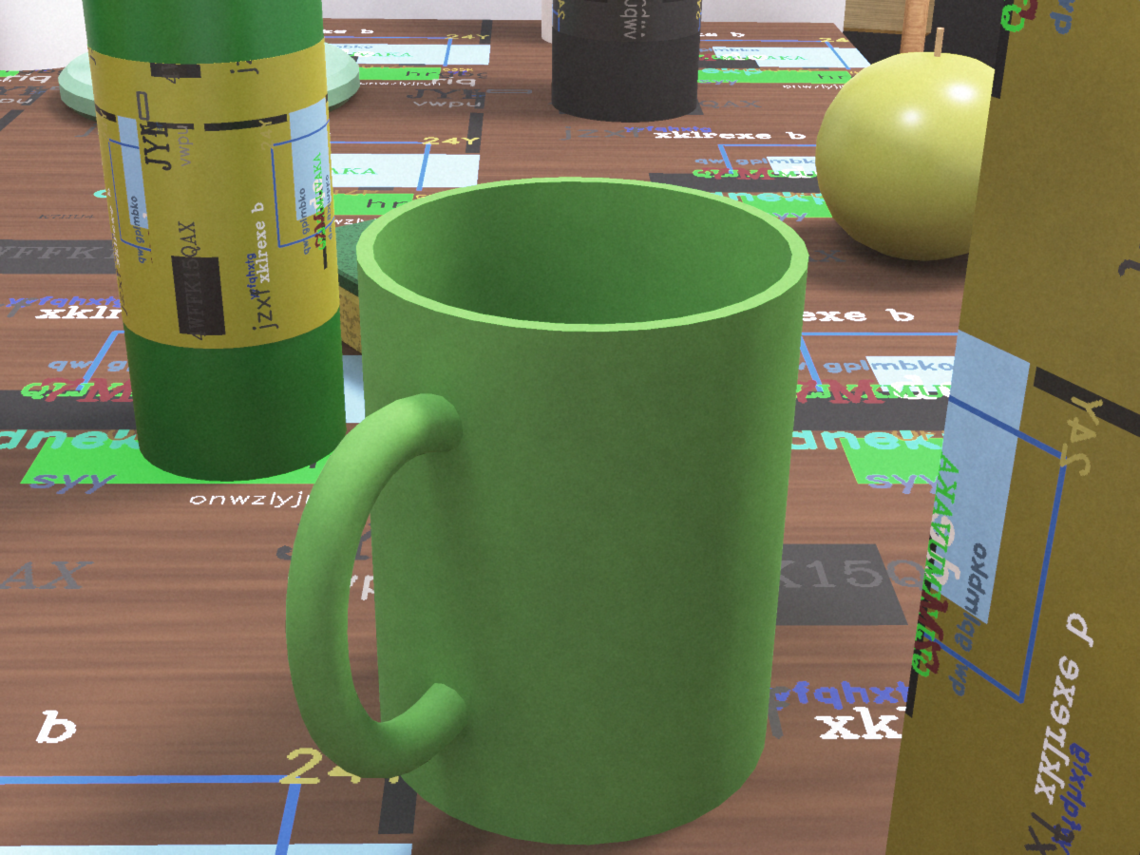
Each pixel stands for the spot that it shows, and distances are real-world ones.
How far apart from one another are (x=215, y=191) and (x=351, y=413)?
9.7 centimetres

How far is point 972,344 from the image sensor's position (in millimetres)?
217

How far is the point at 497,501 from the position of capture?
0.259 meters

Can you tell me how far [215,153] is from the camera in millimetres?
376

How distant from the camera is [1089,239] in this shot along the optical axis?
0.195m

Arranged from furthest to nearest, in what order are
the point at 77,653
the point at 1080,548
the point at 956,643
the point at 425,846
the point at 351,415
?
the point at 351,415
the point at 77,653
the point at 425,846
the point at 956,643
the point at 1080,548

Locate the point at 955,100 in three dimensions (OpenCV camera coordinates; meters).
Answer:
(0.137, -0.116, 0.538)

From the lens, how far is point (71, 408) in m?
0.457

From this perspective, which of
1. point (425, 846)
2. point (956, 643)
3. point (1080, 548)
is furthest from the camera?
point (425, 846)

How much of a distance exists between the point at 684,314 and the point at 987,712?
11.7cm

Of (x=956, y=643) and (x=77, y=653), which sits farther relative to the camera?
(x=77, y=653)

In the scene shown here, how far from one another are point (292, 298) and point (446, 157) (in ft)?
1.020

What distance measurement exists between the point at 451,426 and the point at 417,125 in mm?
518

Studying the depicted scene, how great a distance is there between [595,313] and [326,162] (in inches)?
4.47

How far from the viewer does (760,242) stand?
0.970 ft

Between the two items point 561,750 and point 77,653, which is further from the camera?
point 77,653

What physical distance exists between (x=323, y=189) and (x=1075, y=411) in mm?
248

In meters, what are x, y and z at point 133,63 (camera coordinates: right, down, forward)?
(-0.106, -0.089, 0.368)

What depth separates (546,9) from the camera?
2.997 ft

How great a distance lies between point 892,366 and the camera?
49.4cm

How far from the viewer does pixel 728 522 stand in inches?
10.59

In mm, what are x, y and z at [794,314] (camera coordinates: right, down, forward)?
(40, -20, 266)
